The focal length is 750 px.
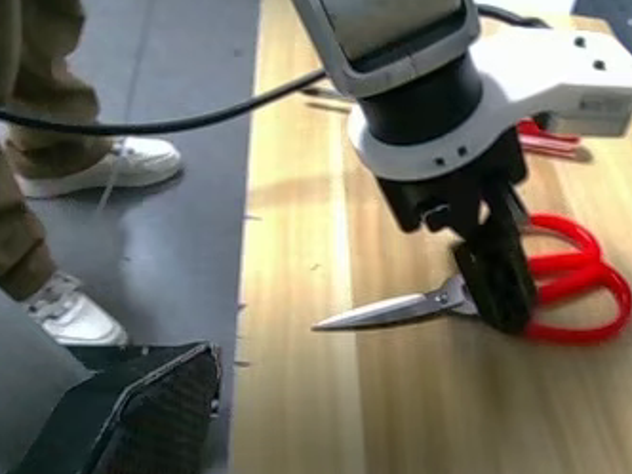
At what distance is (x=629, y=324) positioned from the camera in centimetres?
37.8

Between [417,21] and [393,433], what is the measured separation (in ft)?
0.547

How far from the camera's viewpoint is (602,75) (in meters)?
0.307

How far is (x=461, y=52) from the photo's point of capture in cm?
26.8

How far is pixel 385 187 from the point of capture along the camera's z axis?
325 millimetres

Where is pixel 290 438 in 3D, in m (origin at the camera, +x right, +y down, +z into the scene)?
(-0.011, 0.084, 0.310)

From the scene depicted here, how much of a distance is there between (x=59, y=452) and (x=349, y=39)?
0.214 meters

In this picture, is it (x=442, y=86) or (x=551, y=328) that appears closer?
(x=442, y=86)

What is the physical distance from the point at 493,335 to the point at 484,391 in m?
0.036

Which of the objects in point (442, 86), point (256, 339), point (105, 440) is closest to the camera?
point (105, 440)

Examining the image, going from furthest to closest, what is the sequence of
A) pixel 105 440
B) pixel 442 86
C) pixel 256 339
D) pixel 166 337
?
pixel 166 337 > pixel 256 339 > pixel 442 86 > pixel 105 440

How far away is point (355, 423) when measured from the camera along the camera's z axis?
320 millimetres

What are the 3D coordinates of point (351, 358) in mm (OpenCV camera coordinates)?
(16, 56, 346)

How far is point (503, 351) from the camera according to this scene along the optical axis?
358 mm

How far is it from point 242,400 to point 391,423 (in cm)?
6.4

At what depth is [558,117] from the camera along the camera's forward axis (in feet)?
1.034

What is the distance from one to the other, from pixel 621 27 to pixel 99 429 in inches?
26.46

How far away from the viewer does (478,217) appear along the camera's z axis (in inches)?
12.76

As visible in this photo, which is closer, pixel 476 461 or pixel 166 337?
pixel 476 461

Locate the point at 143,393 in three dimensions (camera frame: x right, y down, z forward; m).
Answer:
(-0.018, 0.016, 0.080)

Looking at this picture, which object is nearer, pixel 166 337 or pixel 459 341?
pixel 459 341

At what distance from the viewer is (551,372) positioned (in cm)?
35.2

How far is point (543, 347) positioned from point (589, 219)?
0.374ft
